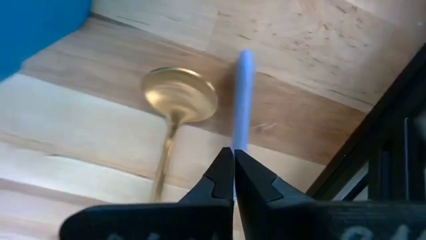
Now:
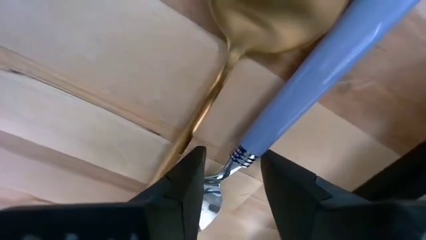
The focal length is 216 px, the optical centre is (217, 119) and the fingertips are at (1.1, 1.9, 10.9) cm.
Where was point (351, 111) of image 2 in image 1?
[270, 143]
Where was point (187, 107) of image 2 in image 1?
[157, 158]
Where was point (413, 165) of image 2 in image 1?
[332, 171]
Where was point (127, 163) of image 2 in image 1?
[131, 198]
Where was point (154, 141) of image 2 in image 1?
[144, 182]
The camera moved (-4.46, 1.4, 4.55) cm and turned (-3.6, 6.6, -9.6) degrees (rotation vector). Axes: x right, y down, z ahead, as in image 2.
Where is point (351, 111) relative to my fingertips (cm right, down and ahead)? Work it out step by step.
Match in image 1: (270, 143)
Lens distortion: small
With the camera's turn undone = (270, 143) rotated by (3.6, -6.6, 9.6) degrees = (241, 135)
Shift in x = 241 - 351 = -110 px
Pixels from centre = 241 - 217 = 24 px
Depth = (focal length * move right - pixels from centre * move ahead) / shift = (216 * (-4.46) - 24 * 4.55) / (-110) = (-963.36 - 109.2) / (-110) = -1072.56 / (-110) = 9.8 cm
Right of the camera = (x - centre x) * depth / focal length = (351 - 217) * 9.8 / 216 = 6.1 cm
Down from the camera = (y - centre y) * depth / focal length = (111 - 119) * 9.8 / 216 = -0.4 cm
From the fingertips = (right, down, depth) - fingertips = (6.1, -0.4, 9.8) - (1.1, 1.9, 10.9) = (5.0, -2.3, -1.1) cm
Between the fingers? no
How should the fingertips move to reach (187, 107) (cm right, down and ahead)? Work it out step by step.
Match in image 1: (157, 158)
Lens distortion: small
With the camera's turn undone = (157, 158) rotated by (3.6, -6.6, 9.6) degrees = (125, 133)
Shift in x = 125 - 187 = -62 px
Pixels from centre = 125 - 217 = -92 px
Depth = (focal length * move right - pixels from centre * move ahead) / shift = (216 * (-4.46) - (-92) * 4.55) / (-62) = (-963.36 - (-418.6)) / (-62) = -544.76 / (-62) = 8.8 cm
Right of the camera = (x - centre x) * depth / focal length = (187 - 217) * 8.8 / 216 = -1.2 cm
Down from the camera = (y - centre y) * depth / focal length = (107 - 119) * 8.8 / 216 = -0.5 cm
From the fingertips = (right, down, depth) - fingertips = (-1.2, -0.5, 8.8) - (1.1, 1.9, 10.9) = (-2.3, -2.4, -2.1) cm
Between the fingers? no
